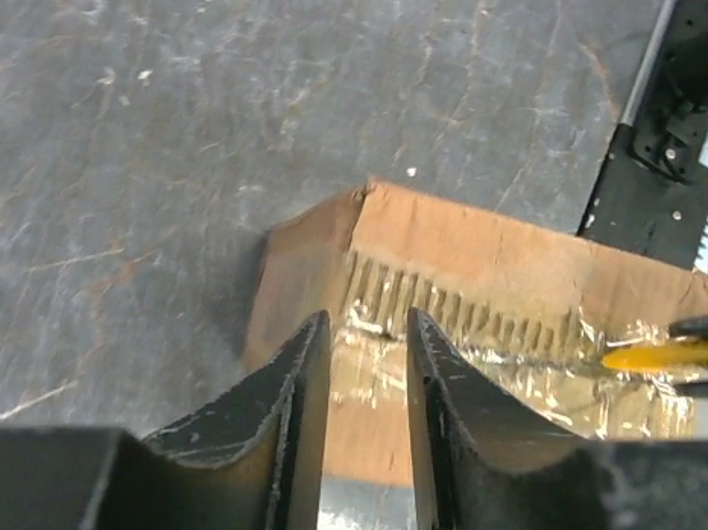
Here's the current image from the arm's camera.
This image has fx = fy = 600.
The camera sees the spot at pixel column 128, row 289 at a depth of 15.6 in.
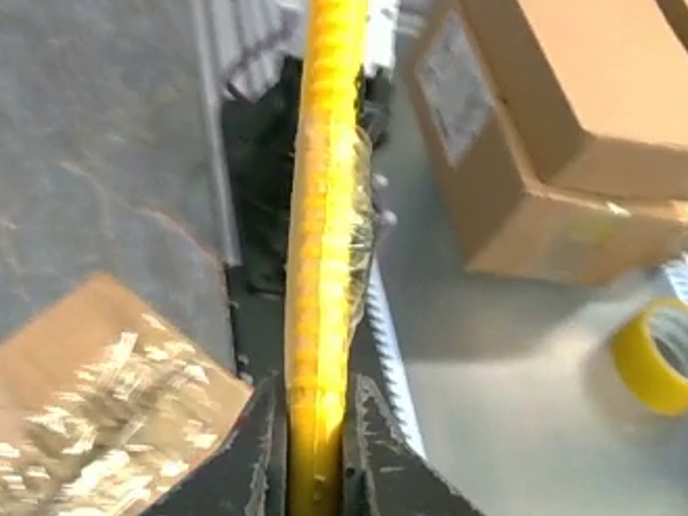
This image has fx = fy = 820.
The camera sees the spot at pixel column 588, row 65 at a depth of 26.4 in.
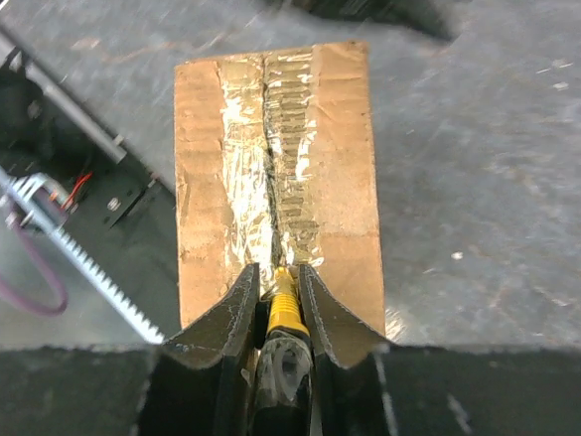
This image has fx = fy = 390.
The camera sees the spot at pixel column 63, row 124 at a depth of 17.1 in.
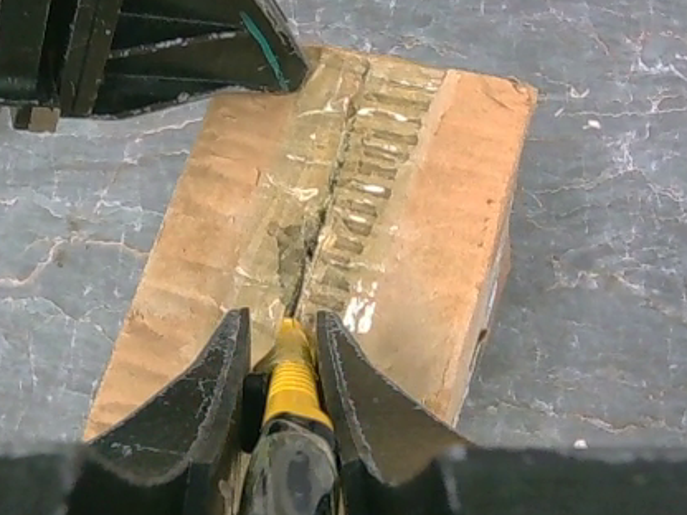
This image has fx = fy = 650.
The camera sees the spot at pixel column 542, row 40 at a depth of 17.8 in.
